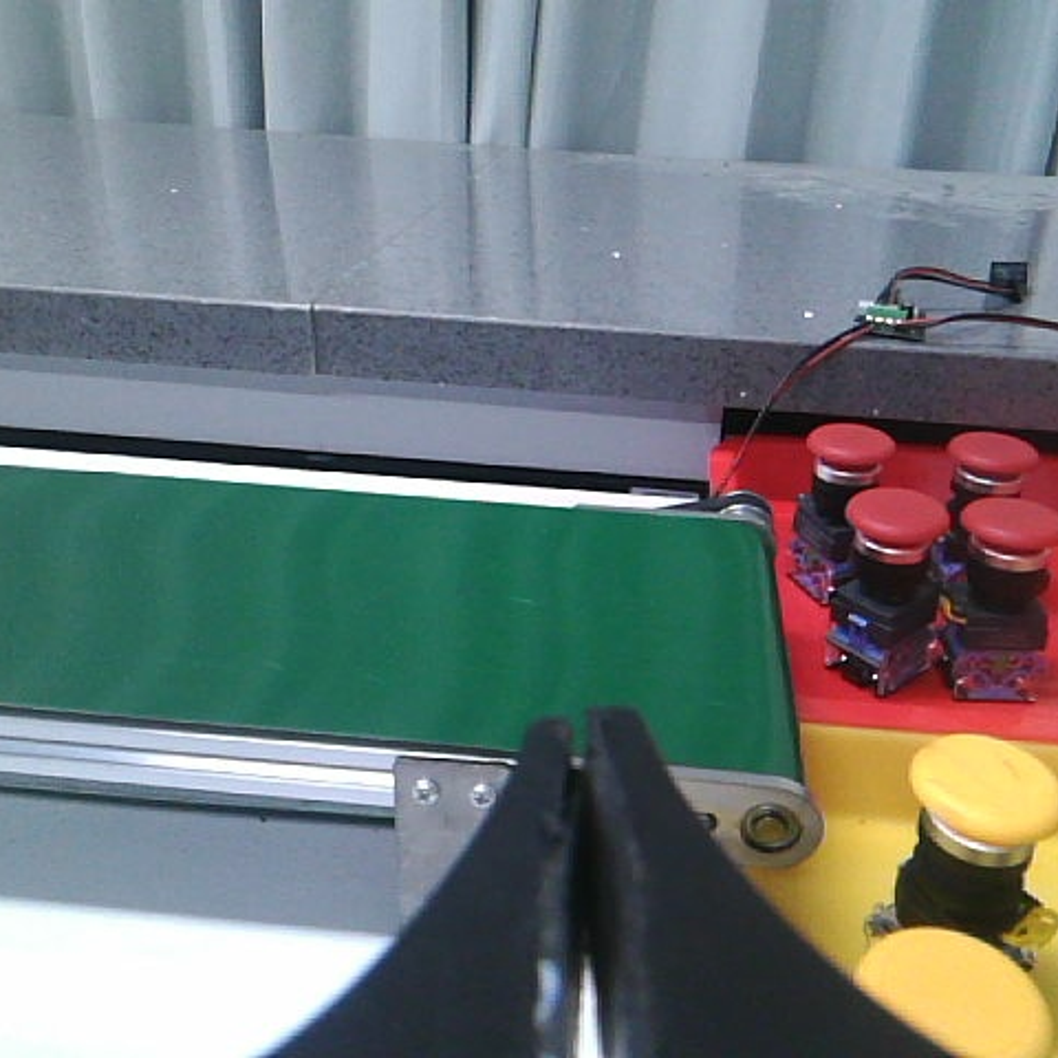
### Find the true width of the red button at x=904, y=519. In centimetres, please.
3.7cm.

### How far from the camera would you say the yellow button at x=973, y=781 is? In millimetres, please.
277mm.

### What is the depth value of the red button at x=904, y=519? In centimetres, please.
40.7cm.

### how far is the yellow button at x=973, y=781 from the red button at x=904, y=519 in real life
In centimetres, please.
14.7cm.

